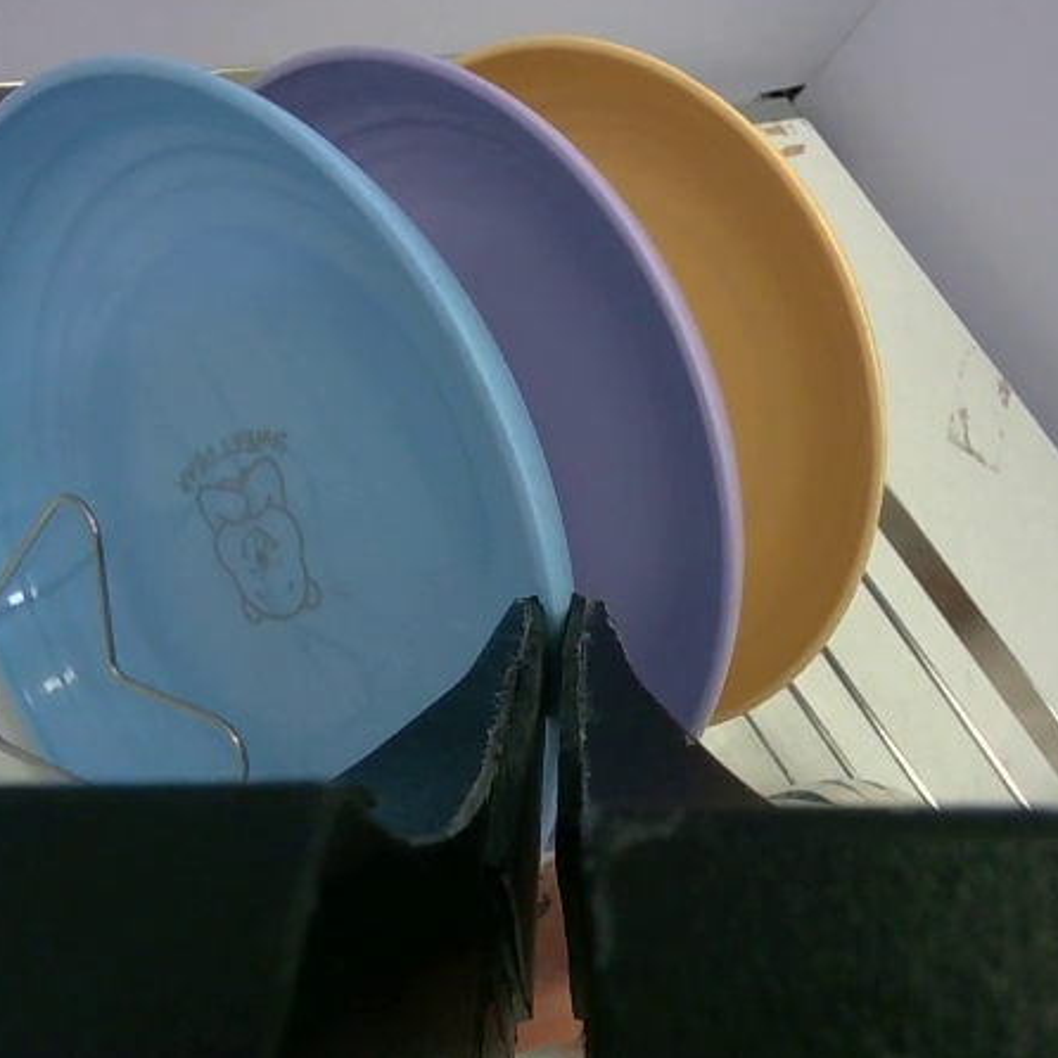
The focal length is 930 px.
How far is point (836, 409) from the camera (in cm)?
21.5
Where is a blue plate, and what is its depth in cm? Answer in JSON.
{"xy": [193, 328], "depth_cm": 17.9}
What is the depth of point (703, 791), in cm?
7.6
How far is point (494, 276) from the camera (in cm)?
19.0
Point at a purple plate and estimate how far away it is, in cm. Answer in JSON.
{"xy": [572, 288], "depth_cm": 18.1}
